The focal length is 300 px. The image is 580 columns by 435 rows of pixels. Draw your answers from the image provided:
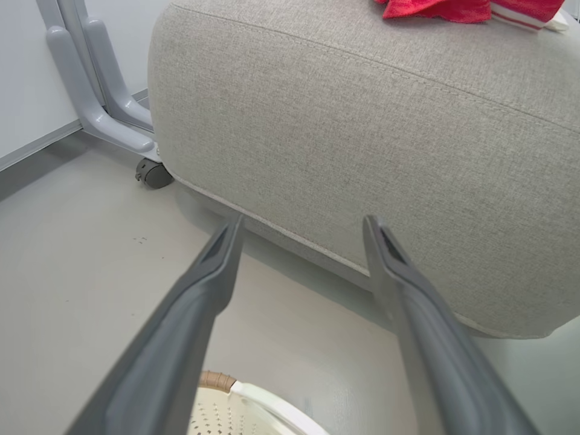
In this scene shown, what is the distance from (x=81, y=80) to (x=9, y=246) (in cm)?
30.5

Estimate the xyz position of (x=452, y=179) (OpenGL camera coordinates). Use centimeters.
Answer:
(13.1, 3.0, -23.6)

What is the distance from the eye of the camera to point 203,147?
1.147 ft

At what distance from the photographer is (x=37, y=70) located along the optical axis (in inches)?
18.12

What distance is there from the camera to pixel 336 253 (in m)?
0.355

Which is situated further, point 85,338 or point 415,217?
point 85,338

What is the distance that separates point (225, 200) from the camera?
1.290 ft

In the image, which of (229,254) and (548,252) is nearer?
(229,254)

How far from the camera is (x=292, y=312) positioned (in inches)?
16.99

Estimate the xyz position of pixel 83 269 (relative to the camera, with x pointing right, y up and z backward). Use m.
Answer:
(-0.306, -0.077, -0.440)

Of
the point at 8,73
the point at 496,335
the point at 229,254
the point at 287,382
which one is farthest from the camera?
the point at 8,73

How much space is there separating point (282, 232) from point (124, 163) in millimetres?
415

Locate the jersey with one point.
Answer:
(452, 8)

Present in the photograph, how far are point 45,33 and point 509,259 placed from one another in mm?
694

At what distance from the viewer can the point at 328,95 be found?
0.823 ft

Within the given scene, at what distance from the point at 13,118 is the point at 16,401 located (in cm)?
41.2

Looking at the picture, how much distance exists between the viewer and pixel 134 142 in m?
0.542

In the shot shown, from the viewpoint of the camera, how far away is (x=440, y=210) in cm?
25.3
